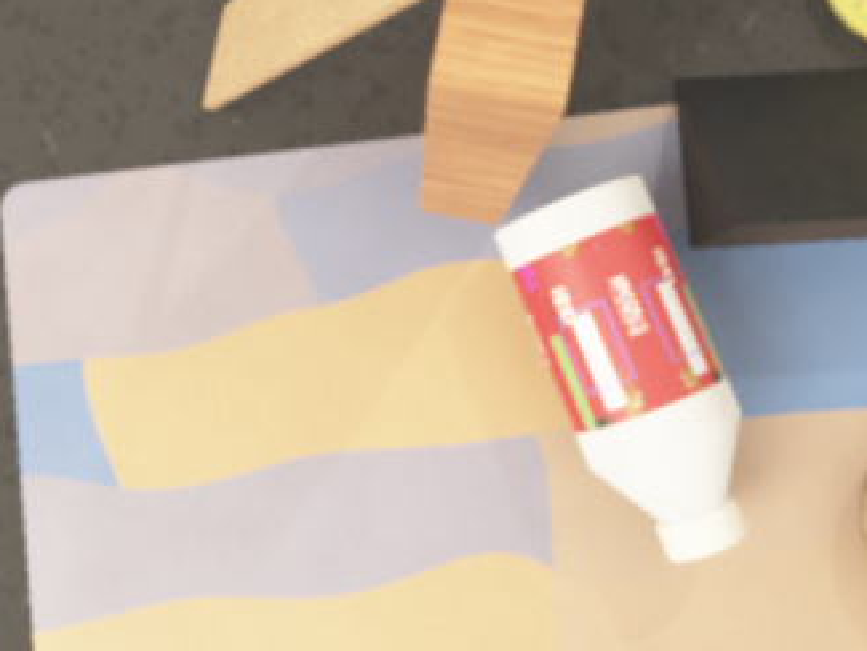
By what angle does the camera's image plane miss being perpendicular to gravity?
3 degrees
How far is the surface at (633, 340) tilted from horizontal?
4 degrees
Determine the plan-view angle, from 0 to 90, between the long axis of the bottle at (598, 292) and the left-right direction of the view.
68 degrees
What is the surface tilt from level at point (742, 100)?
44 degrees
